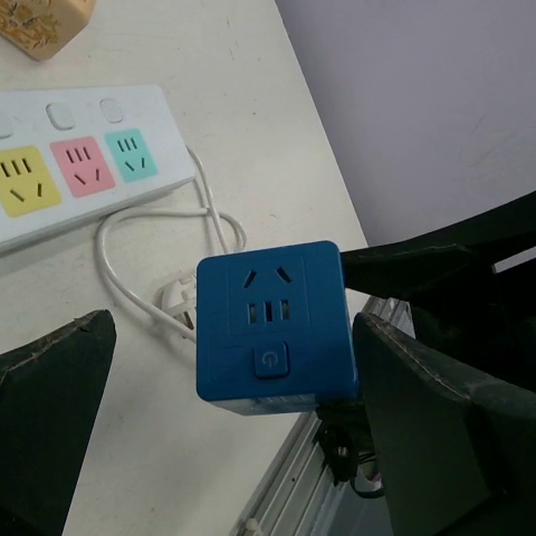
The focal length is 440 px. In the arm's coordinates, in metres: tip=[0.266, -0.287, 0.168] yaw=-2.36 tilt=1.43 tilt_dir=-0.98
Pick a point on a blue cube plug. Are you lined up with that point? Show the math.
Blue cube plug: pixel (274, 341)
Where the gripper would land, going straight down: (11, 376)
Offset right in the image ≈ 0.021 m
Offset up in the image ≈ -0.002 m
Image right, in the arm's axes = (cos(yaw), sin(yaw)) = (cos(-2.36), sin(-2.36)) = (-0.710, -0.704)
Image up, in the arm's axes = (-sin(yaw), cos(yaw)) = (0.704, -0.710)
Move = offset right * image right + offset up * image up = 0.021 * (-0.710, -0.704) + (-0.002) * (0.704, -0.710) = (-0.016, -0.013) m
New position = tip + move = (0.266, -0.287) + (-0.016, -0.013) = (0.250, -0.300) m
Length of the move = sqrt((-0.016)^2 + (-0.013)^2) = 0.021 m
Lined up (within 0.02 m)? 0.021 >= 0.02, so no
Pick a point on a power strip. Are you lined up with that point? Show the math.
Power strip: pixel (6, 170)
Where the gripper would land, going straight down: (11, 376)
Offset right in the image ≈ -0.043 m
Offset up in the image ≈ 0.093 m
Image right, in the arm's axes = (cos(yaw), sin(yaw)) = (cos(-2.36), sin(-2.36)) = (-0.710, -0.704)
Image up, in the arm's axes = (-sin(yaw), cos(yaw)) = (0.704, -0.710)
Move = offset right * image right + offset up * image up = -0.043 * (-0.710, -0.704) + 0.093 * (0.704, -0.710) = (0.096, -0.036) m
New position = tip + move = (0.266, -0.287) + (0.096, -0.036) = (0.362, -0.323) m
Length of the move = sqrt(0.096^2 + (-0.036)^2) = 0.103 m
Lined up (within 0.02 m)? 0.103 >= 0.02, so no
